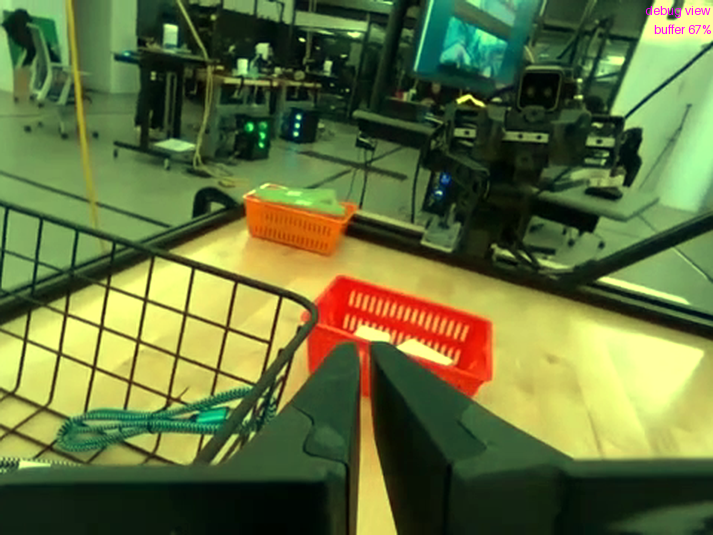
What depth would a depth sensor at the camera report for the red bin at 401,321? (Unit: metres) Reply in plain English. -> About 0.5 m.
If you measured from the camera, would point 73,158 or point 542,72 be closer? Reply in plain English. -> It's point 542,72.
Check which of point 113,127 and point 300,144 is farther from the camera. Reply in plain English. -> That would be point 300,144.
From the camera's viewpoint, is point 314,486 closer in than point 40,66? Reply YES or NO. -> YES
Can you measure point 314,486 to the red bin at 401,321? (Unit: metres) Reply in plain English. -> Close to 0.4 m.
